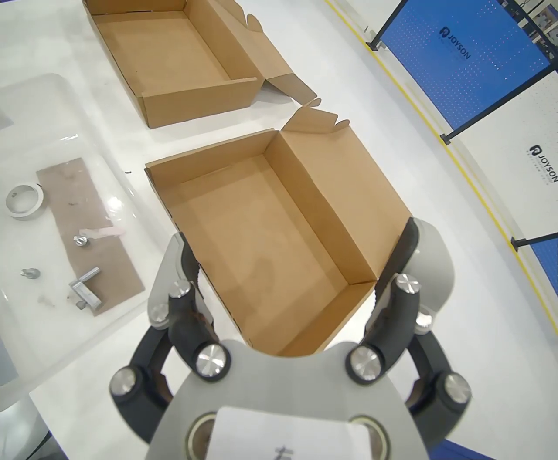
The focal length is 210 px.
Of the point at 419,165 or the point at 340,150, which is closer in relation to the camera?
the point at 340,150

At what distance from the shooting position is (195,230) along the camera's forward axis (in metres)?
0.308

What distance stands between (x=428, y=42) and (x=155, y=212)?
3187mm

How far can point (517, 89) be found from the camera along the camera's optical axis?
1.800 meters

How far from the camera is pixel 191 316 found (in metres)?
0.073

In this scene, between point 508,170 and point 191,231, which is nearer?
point 191,231

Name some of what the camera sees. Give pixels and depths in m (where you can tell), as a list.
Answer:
- metal ring (24, 202)
- clear tray (26, 339)
- bracket (87, 292): 0.217 m

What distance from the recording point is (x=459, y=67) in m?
2.072

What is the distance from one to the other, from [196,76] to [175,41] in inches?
4.30

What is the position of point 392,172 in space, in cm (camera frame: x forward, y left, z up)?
(184.7, -91.5, 41.7)

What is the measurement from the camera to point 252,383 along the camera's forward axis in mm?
54

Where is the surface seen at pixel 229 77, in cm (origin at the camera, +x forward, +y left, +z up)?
(44.8, 13.3, 31.6)

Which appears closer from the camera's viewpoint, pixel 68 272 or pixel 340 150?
pixel 68 272

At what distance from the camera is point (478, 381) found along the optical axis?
1433 mm

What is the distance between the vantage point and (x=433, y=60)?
2219mm

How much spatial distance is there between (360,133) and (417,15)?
5.396 feet

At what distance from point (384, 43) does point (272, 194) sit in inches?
128.55

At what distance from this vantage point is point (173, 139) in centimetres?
34.8
